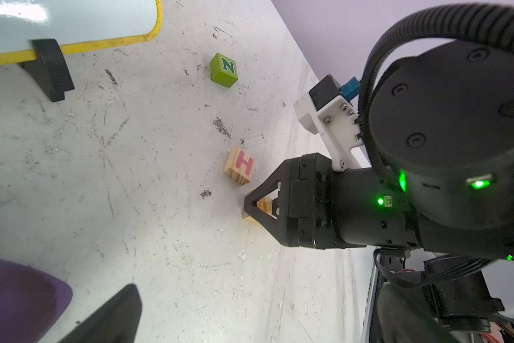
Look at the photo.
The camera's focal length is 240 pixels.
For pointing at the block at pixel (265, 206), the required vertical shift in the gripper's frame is down.
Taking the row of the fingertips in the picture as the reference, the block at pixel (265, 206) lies above it.
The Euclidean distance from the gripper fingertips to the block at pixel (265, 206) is 156 mm.
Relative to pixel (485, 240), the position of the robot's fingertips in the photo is lower.
